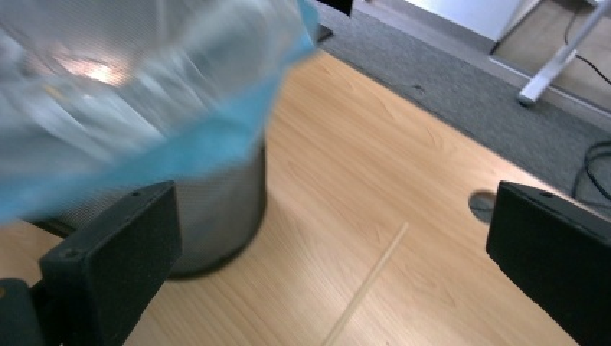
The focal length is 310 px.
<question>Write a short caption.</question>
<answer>A robot gripper's view of a mesh bin with a plastic liner on a wooden desk, with an office floor beyond.</answer>
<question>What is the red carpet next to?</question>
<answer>The carpet is grey rather than red, and it lies beyond the edge of the wooden surface.</answer>
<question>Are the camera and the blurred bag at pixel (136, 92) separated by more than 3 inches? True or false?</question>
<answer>True</answer>
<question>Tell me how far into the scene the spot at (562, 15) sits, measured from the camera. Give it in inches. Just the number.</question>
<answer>72.2</answer>
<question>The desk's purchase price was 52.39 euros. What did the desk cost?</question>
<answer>52.39 euros</answer>
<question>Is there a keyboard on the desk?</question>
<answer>No, there isn't one.</answer>
